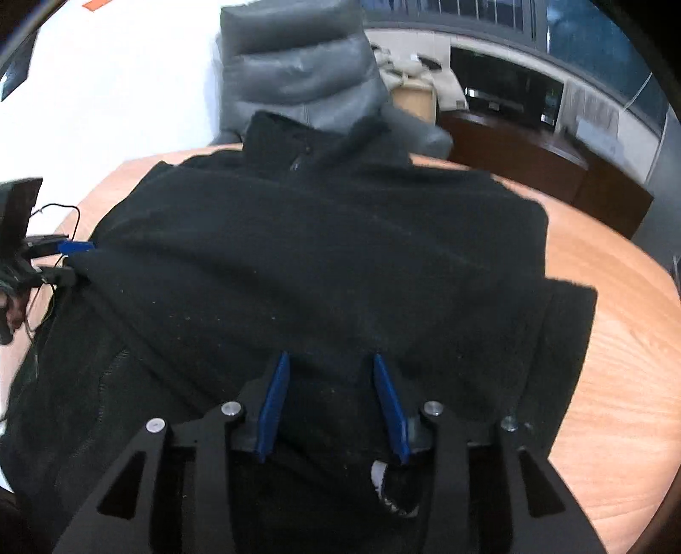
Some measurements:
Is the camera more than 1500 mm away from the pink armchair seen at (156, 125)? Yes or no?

No pink armchair in view, so I can't say.

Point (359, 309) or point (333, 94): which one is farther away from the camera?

point (333, 94)

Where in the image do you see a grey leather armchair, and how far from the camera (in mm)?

(298, 68), 649 mm

